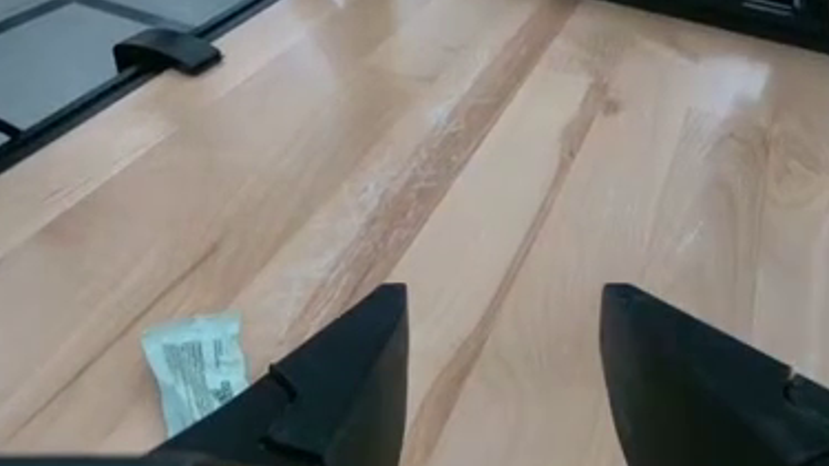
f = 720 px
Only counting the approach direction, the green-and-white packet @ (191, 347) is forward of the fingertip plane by 114mm.
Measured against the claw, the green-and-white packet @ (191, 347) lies left.
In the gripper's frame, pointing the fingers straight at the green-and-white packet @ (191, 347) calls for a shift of 93mm left and 81mm down.
